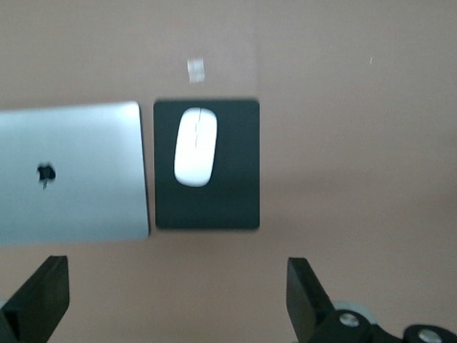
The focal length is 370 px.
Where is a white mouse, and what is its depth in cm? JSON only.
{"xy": [195, 143], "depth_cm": 57.4}
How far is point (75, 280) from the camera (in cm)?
59.6
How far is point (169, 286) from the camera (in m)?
0.590
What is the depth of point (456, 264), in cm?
56.9
